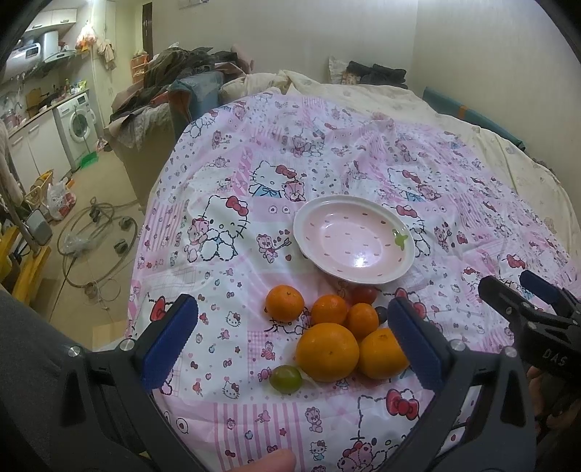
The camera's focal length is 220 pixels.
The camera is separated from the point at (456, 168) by 58 cm.
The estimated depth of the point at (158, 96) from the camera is 59 cm.
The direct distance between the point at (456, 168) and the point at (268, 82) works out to 87 cm.
